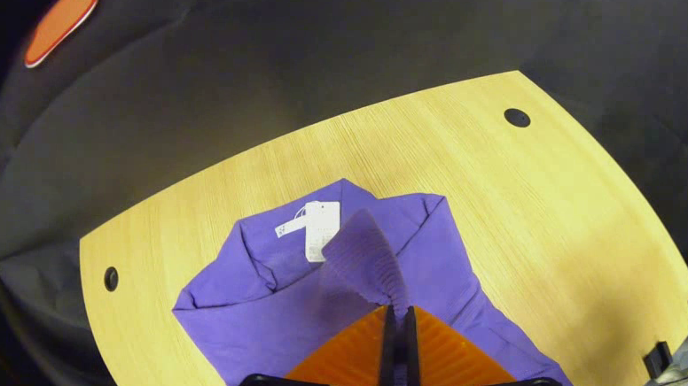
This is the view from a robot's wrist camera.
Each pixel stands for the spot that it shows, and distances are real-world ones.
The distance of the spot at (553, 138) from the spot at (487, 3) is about 31.4 centimetres.
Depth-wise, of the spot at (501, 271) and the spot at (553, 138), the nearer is the spot at (501, 271).
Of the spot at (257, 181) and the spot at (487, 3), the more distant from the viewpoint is the spot at (257, 181).
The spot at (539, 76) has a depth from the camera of 48.5 centimetres.
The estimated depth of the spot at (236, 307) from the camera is 34.8 centimetres.
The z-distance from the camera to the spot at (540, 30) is 35.7 centimetres.
